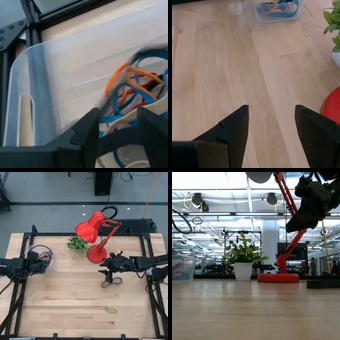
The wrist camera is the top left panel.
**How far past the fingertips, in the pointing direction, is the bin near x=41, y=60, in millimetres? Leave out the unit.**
153

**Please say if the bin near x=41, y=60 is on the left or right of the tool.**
left

